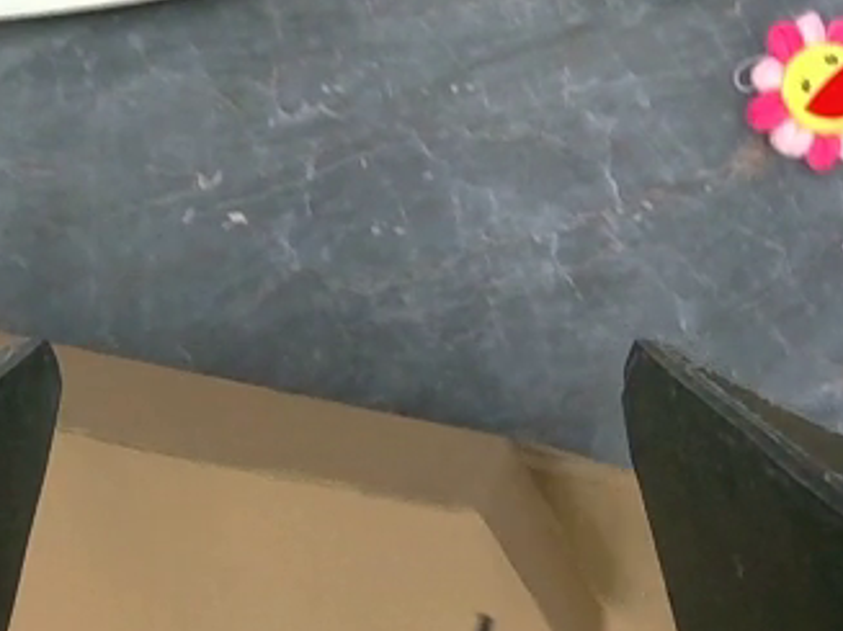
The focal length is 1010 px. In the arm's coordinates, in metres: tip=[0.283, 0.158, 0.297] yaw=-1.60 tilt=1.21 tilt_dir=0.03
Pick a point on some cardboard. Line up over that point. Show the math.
Cardboard: at (308, 619)
Where the gripper would land: (413, 463)
Gap right in the picture ≈ -0.045 m
Gap up in the picture ≈ -0.041 m
Picture right, in the arm's axes = (cos(yaw), sin(yaw)) = (cos(-1.60), sin(-1.60)) = (-0.029, -1.000)
Picture up, in the arm's axes = (-sin(yaw), cos(yaw)) = (1.000, -0.029)
Move = gap right · picture right + gap up · picture up = -0.045 · (-0.029, -1.000) + (-0.041) · (1.000, -0.029) = (-0.040, 0.046) m
New position = tip + move = (0.283, 0.158) + (-0.040, 0.046) = (0.243, 0.204) m
Length of the move = √((-0.040)² + 0.046²) = 0.061 m
Lined up already (within 0.02 m)? 0.061 ≥ 0.02, so no
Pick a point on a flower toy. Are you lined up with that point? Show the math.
Flower toy: at (828, 86)
Where the gripper would land: (413, 463)
Gap right in the picture ≈ 0.170 m
Gap up in the picture ≈ 0.168 m
Picture right, in the arm's axes = (cos(yaw), sin(yaw)) = (cos(-1.60), sin(-1.60)) = (-0.029, -1.000)
Picture up, in the arm's axes = (-sin(yaw), cos(yaw)) = (1.000, -0.029)
Move = gap right · picture right + gap up · picture up = 0.170 · (-0.029, -1.000) + 0.168 · (1.000, -0.029) = (0.163, -0.175) m
New position = tip + move = (0.283, 0.158) + (0.163, -0.175) = (0.446, -0.017) m
Length of the move = √(0.163² + (-0.175)²) = 0.239 m
Lined up (within 0.02 m)? 0.239 ≥ 0.02, so no
